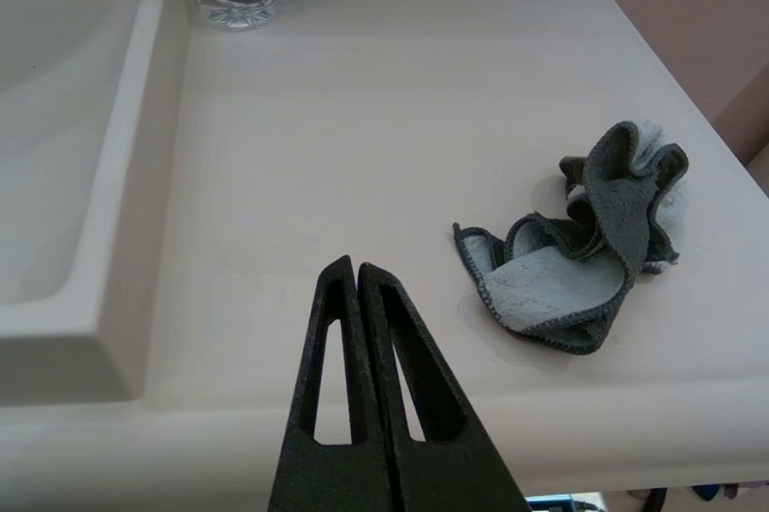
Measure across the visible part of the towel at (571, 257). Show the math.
Actual span ≈ 12.2 cm
Endpoints: (489, 309), (683, 189)
Apparent span = √((683 - 489)² + (309 - 189)²) = 228 px
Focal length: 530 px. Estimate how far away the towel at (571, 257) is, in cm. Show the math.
Depth = focal length · actual span / apparent span = 530 · 12.2 / 228 = 28.4 cm
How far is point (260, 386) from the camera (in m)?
0.251
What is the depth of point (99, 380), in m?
0.221
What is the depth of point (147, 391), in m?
0.244
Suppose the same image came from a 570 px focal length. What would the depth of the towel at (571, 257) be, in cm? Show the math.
Depth = focal length · actual span / apparent span = 570 · 12.2 / 228 = 30.5 cm
